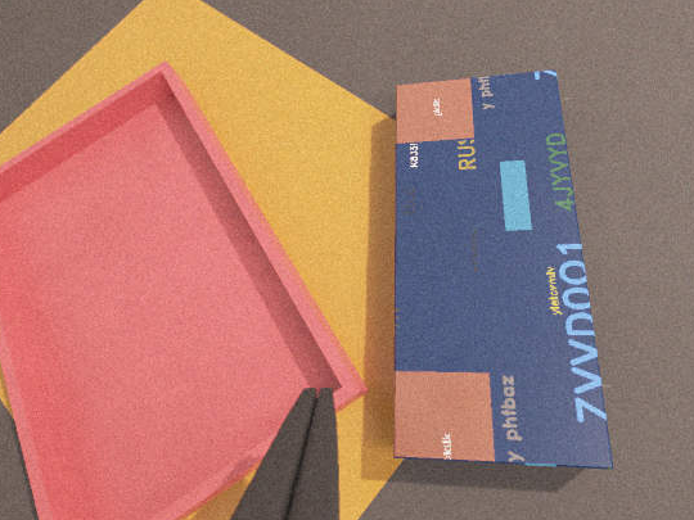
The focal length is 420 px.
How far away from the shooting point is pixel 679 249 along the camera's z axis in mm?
188

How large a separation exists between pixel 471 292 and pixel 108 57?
1.004ft

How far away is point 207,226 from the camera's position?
0.807 ft

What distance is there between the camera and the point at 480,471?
182 mm

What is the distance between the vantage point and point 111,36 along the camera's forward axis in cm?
31.8

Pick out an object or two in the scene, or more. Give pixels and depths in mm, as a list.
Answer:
- tray [142,317]: 238 mm
- box [491,280]: 182 mm

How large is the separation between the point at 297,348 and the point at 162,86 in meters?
0.192

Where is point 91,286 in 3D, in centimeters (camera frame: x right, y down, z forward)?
(-14.5, 1.5, 25.1)

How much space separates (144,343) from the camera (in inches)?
9.18

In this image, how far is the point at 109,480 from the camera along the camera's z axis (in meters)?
0.216

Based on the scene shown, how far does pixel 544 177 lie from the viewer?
0.190 metres

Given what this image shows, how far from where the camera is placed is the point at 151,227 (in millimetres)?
254

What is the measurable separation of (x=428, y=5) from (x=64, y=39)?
27.4cm

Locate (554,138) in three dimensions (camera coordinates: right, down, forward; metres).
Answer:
(0.099, -0.058, 0.194)

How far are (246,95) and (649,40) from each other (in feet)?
0.782
